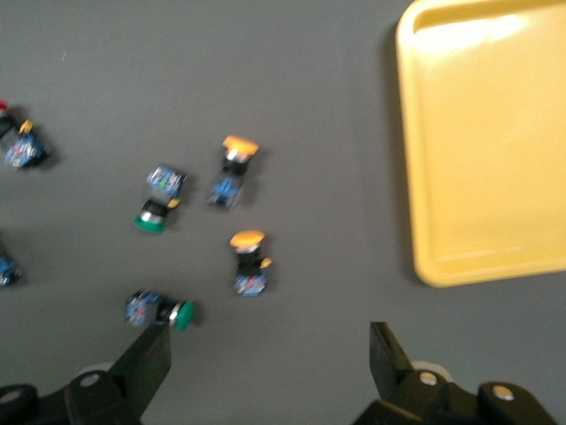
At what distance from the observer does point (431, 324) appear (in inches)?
18.44

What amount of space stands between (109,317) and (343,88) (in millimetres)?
437

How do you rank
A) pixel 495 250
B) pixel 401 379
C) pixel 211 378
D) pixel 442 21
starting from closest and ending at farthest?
pixel 401 379
pixel 442 21
pixel 495 250
pixel 211 378

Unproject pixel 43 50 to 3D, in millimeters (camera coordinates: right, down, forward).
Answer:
(-292, -197, 409)

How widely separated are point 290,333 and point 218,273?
130mm

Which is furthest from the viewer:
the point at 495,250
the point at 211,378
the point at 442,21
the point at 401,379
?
the point at 211,378

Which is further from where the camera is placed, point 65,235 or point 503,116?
point 65,235

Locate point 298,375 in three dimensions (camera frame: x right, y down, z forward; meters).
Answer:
(0.019, 0.231, 0.487)

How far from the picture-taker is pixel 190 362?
486mm

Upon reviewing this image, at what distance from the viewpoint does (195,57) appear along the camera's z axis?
0.408m

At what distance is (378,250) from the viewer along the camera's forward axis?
1.473 ft

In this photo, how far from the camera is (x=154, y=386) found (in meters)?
0.136

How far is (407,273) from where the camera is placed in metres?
0.454

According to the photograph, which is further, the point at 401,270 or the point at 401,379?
the point at 401,270

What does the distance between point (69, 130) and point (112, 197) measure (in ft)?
0.318

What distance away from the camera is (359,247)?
0.449 metres

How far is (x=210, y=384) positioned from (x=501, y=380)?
16.41 inches

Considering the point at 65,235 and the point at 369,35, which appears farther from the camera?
the point at 65,235

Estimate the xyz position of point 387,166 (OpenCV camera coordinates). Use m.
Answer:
(0.128, -0.060, 0.428)

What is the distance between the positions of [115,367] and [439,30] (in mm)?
453

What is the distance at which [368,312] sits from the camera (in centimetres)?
46.7

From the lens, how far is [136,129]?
0.425 metres

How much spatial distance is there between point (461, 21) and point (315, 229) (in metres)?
0.299
